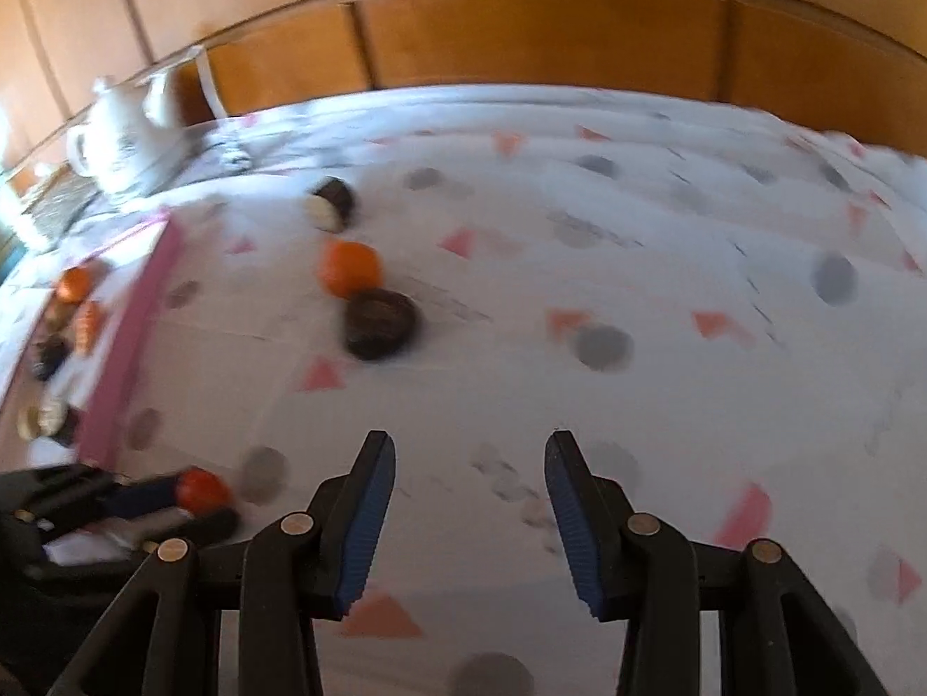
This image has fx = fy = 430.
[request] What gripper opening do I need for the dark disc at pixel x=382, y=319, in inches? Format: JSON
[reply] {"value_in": 1.6}
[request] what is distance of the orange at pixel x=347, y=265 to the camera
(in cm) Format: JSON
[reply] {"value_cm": 24.3}
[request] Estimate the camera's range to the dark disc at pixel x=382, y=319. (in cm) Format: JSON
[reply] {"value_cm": 22.3}
